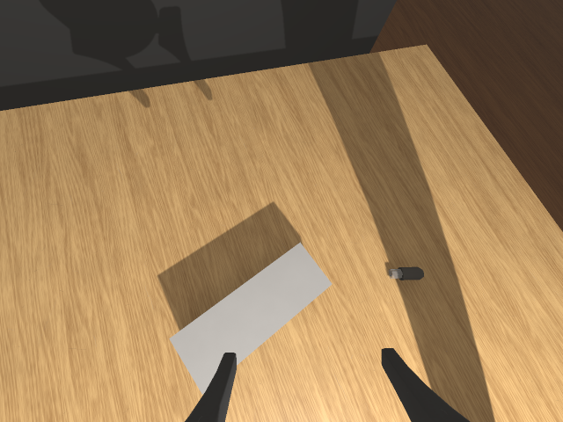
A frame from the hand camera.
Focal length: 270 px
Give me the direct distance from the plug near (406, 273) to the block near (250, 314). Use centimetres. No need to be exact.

22 centimetres

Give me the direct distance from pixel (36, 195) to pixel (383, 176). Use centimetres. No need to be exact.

48 centimetres

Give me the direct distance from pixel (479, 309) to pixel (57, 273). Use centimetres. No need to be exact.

54 centimetres

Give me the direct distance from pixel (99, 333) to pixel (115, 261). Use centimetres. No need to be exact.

8 centimetres

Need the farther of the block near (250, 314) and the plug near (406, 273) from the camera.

The plug

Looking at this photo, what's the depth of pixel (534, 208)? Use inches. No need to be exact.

18 inches

